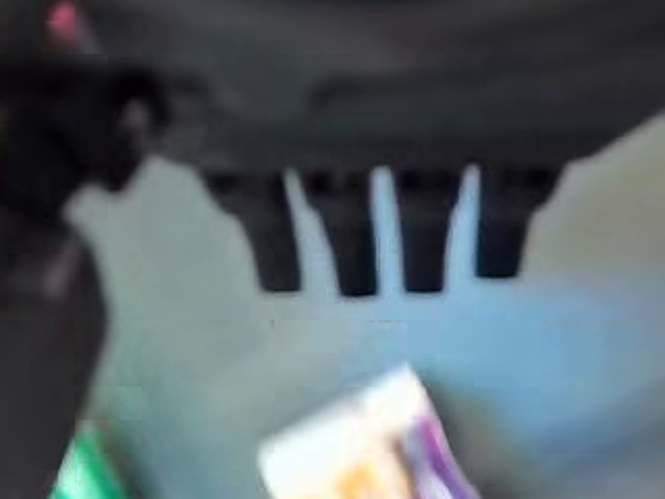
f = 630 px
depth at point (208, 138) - 75 mm
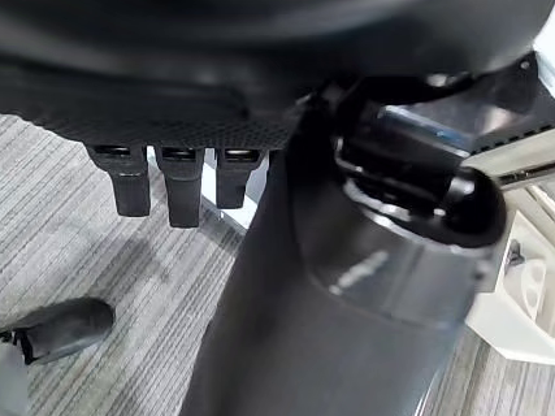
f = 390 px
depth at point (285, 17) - 49 mm
